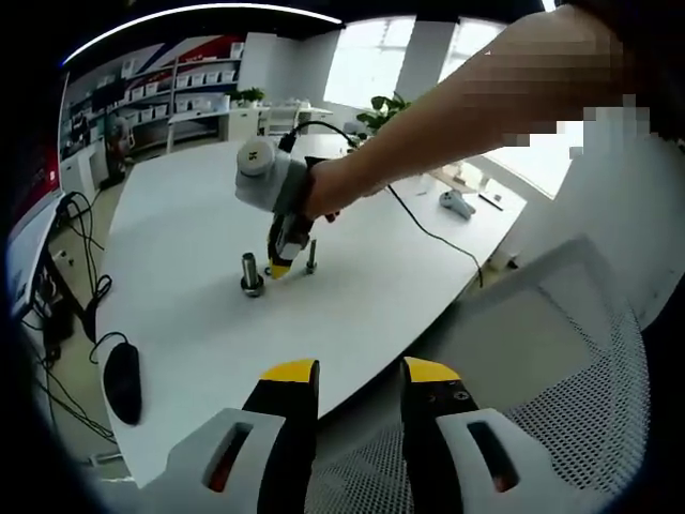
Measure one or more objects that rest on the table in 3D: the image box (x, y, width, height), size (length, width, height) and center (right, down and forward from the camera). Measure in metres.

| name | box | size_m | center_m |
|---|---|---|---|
| large metal bolt | [241, 253, 23, 45] | [0.034, 0.021, 0.065] | [-0.131, 0.030, 0.305] |

